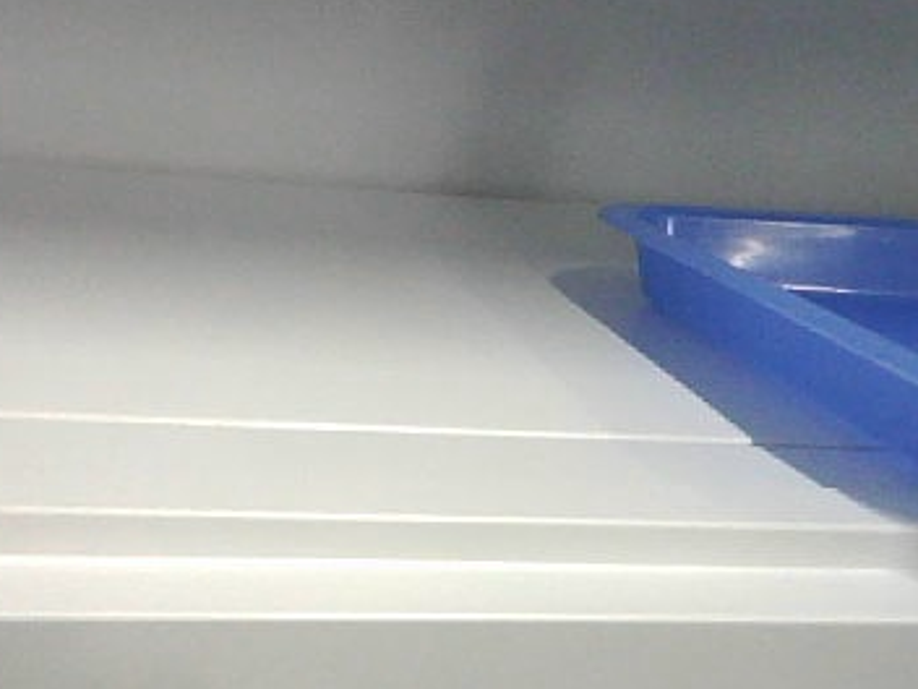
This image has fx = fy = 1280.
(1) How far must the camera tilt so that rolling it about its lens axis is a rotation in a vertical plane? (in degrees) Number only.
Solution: 18
